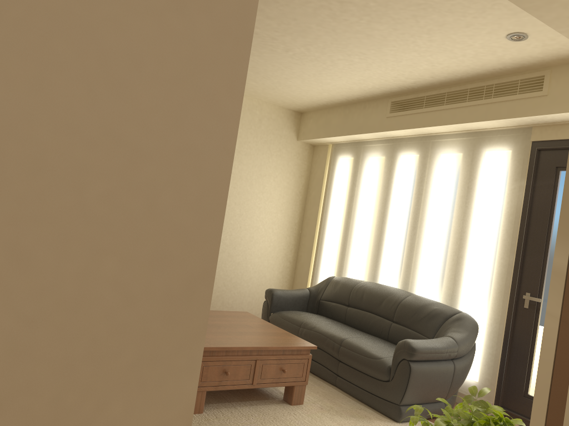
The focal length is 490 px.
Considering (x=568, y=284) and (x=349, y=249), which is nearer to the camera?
(x=568, y=284)

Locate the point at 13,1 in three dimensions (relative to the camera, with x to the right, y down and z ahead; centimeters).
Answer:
(-26, -20, 46)

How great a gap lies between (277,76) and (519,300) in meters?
3.31

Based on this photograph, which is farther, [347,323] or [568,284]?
[347,323]

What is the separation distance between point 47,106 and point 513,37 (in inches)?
150

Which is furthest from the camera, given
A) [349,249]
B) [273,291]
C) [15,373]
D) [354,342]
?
[349,249]

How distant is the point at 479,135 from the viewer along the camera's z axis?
189 inches

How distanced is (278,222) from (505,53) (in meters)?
3.80

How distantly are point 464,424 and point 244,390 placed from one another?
8.73ft

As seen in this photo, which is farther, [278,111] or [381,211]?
[278,111]

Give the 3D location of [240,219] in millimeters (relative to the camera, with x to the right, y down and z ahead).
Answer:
(-583, 93, 6583)

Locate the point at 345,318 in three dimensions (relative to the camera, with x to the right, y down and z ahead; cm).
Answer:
(66, 115, 536)

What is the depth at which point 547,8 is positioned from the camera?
2314 millimetres

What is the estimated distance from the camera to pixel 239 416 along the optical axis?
11.5ft

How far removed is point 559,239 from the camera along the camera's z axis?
1.19 m

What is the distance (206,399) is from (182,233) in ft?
11.4

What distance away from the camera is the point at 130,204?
1.76 ft

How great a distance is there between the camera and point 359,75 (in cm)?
496

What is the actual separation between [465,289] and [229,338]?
2342 mm

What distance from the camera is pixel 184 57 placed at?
0.56 meters

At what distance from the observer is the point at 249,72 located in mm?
5443

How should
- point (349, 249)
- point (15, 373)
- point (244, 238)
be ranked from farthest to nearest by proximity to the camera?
point (244, 238), point (349, 249), point (15, 373)

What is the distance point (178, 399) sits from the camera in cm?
58
